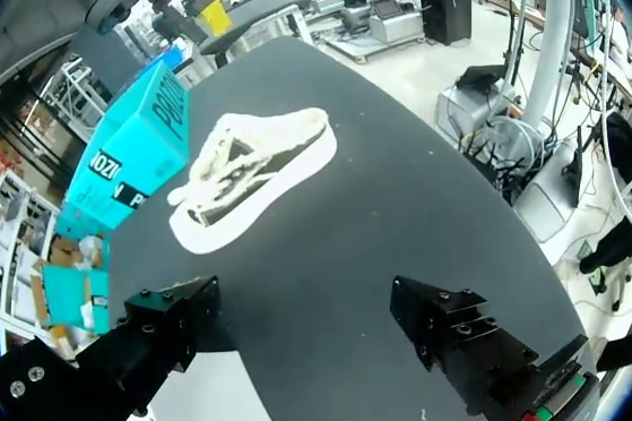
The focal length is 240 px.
Operator: Does reaching the shoebox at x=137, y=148 with the camera take a longer move than reaching the shoe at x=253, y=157?
Robot: yes
Operator: Someone told to hand over the left one of the shoebox and the shoe, as seen in this photo, gives the shoebox. Was that wrong?
Robot: no
Operator: If the shoe is going to bump into the shoebox by moving sideways, it has to move which way in the picture, right or left?
Robot: left
